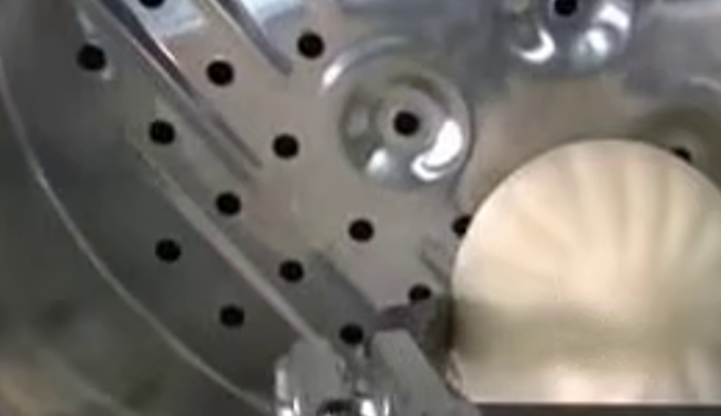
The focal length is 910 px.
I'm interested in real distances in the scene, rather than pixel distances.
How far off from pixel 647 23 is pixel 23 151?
159mm

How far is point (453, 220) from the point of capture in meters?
0.246

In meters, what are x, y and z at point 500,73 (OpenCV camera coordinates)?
(0.035, -0.034, 0.228)

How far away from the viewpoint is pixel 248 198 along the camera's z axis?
0.254 meters

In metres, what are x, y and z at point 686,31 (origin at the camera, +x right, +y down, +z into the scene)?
(0.081, -0.044, 0.214)

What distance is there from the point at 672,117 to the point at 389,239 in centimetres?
8.3

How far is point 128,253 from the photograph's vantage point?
0.865 feet

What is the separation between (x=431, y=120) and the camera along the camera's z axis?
0.237 m

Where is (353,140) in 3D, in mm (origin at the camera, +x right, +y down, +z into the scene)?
(-1, -18, 242)

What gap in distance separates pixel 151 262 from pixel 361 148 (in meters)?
0.066

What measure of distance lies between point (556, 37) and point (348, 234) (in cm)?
7.7

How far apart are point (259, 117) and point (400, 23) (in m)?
0.045

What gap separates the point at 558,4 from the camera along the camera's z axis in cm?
22.0

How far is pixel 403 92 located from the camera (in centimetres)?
23.6

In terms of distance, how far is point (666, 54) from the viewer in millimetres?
218

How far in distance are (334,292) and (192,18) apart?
82mm

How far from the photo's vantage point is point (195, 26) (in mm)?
237

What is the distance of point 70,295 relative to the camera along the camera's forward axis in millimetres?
255
